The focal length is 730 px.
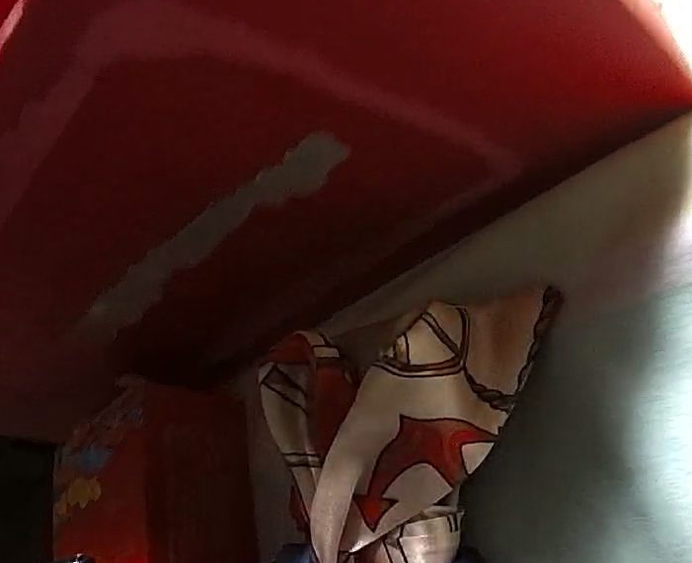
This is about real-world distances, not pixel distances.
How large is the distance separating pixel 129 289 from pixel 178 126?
0.073 m

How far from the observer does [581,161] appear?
0.184 metres

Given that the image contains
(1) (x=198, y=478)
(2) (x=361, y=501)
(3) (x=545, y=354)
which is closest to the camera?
(2) (x=361, y=501)

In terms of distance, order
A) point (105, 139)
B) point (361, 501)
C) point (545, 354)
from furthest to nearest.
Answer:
point (545, 354) → point (105, 139) → point (361, 501)

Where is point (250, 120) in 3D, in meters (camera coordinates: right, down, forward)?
(-0.021, -0.036, 0.160)

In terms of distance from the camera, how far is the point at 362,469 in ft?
0.437

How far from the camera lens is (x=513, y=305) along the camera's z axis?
0.155 m

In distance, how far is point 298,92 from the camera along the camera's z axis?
0.508 feet

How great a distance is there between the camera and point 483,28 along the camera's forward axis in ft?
0.469

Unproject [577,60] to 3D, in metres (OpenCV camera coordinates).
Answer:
(0.050, -0.050, 0.152)

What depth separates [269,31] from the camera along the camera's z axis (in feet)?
0.454

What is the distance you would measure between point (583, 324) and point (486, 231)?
4.4cm

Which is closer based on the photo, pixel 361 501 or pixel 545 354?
pixel 361 501

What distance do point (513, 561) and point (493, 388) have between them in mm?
56

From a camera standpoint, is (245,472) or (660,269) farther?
(245,472)

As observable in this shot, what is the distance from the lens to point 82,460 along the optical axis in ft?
0.838

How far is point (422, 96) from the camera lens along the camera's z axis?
15.9cm

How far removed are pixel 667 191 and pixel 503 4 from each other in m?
0.062

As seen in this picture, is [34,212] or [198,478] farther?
[198,478]

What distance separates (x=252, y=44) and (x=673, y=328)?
0.109 meters

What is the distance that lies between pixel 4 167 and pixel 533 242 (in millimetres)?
134

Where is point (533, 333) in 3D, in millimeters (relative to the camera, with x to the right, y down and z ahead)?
(39, 10, 151)

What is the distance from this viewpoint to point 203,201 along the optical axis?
0.598 feet
